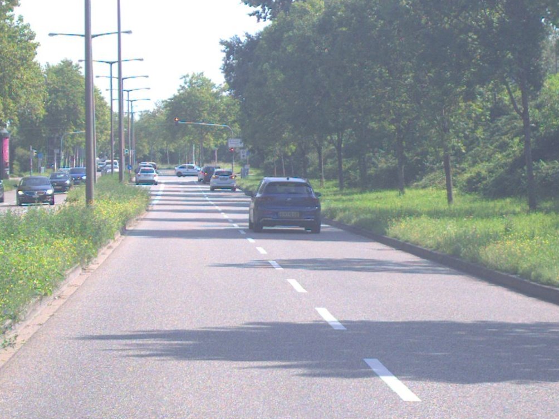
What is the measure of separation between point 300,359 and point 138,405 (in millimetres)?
3474

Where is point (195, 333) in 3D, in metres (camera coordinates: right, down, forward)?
(-0.79, 1.17, 18.11)

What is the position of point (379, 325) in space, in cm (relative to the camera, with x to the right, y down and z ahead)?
(103, 117, 1946)

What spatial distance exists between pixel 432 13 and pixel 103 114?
29.8ft

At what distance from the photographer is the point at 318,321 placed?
20.0m

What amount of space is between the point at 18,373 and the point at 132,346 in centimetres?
248

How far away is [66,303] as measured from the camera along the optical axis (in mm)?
21488

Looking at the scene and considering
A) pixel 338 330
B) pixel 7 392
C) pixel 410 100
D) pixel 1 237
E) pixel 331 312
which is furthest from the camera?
pixel 410 100

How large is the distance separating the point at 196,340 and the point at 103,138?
33650mm

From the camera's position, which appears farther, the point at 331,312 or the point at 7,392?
the point at 331,312

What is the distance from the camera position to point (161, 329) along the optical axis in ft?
61.0

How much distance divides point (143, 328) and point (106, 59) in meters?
32.6

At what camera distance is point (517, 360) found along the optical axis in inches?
633

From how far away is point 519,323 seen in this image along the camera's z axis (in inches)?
804

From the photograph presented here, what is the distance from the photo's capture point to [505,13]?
165ft

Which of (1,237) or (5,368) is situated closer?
(5,368)

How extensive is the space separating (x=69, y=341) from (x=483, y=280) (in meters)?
12.4

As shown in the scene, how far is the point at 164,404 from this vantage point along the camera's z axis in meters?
12.6

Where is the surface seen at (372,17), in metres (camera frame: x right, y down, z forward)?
(3.15, -6.47, 64.71)

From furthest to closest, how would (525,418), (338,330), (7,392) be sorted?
1. (338,330)
2. (7,392)
3. (525,418)

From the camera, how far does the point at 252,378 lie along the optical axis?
14.3 meters

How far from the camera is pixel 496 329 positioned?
1947 cm
